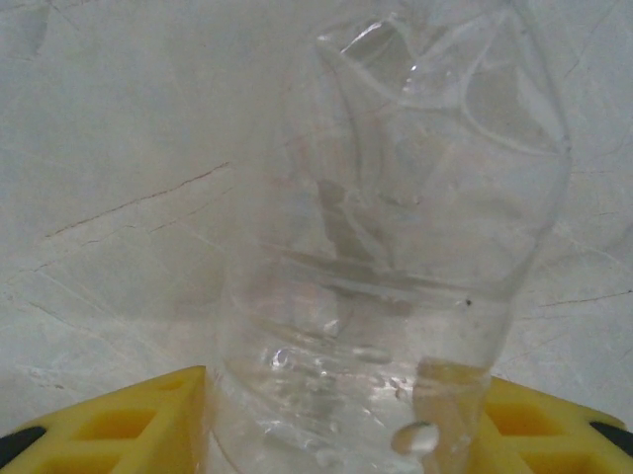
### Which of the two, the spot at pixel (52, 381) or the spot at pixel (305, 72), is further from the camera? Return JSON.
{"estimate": "spot at pixel (52, 381)"}

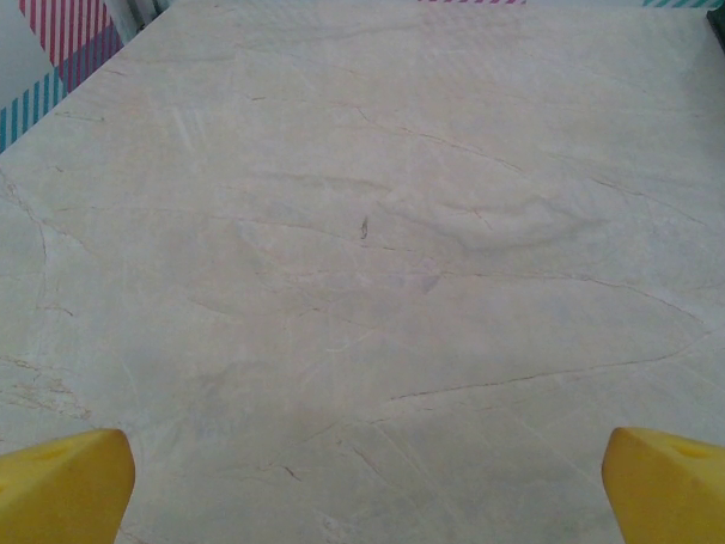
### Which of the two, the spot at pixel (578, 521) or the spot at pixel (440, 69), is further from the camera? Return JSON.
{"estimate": "spot at pixel (440, 69)"}

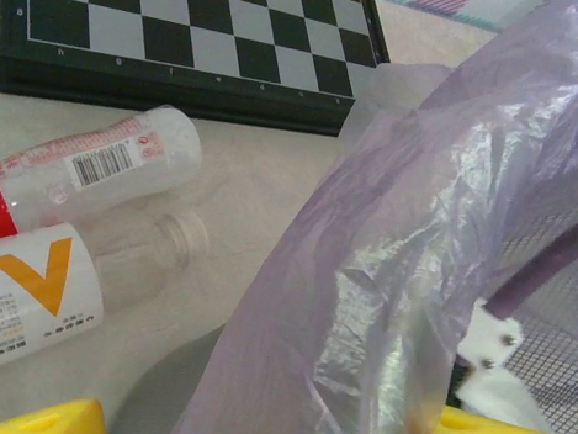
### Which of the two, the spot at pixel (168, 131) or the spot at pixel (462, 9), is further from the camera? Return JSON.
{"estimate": "spot at pixel (462, 9)"}

